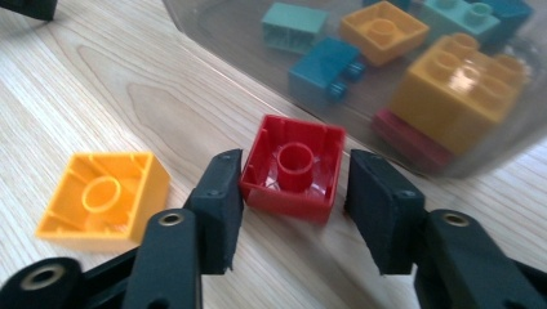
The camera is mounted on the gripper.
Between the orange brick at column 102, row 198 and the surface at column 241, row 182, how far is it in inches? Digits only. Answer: 2.3
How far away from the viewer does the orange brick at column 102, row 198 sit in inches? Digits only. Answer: 4.0
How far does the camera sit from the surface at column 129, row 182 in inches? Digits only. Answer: 4.5
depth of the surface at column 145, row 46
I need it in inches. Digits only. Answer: 6.9
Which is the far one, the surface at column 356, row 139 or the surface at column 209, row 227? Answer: surface at column 356, row 139
